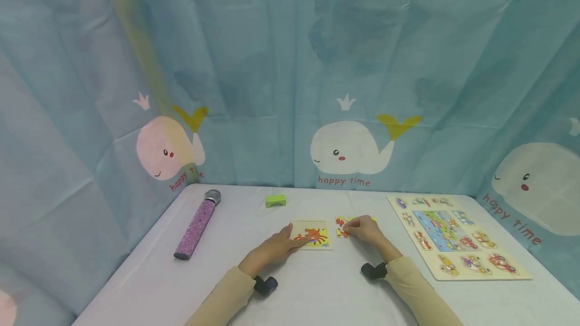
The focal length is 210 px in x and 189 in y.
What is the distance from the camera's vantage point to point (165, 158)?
63.9 cm

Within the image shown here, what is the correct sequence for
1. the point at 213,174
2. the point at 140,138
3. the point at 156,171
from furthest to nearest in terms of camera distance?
the point at 213,174, the point at 156,171, the point at 140,138

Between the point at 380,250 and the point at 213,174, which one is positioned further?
the point at 213,174

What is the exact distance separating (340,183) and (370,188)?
0.110 m

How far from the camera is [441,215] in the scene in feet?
2.110

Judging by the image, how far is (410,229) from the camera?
1.948ft

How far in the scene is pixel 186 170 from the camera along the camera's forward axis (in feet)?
2.449

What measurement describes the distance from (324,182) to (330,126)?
0.760 ft

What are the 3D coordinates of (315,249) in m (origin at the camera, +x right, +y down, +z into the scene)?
(0.049, 0.243, 0.535)

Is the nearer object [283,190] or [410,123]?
[410,123]

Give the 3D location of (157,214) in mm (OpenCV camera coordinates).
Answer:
(-402, 168, 612)

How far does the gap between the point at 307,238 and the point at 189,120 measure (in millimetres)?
500

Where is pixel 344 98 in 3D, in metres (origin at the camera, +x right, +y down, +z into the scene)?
(0.131, -0.193, 0.567)

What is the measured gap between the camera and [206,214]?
1.968 feet

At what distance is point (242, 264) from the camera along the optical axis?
0.417 meters

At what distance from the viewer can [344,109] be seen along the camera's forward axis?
58.6 centimetres

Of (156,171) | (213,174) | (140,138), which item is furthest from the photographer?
(213,174)

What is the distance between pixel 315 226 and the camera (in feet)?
1.964

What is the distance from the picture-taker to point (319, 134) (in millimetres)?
634

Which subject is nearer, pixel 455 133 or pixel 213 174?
pixel 455 133

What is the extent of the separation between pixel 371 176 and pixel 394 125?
0.690ft

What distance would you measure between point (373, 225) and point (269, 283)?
0.933 feet

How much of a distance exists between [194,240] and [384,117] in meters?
0.618
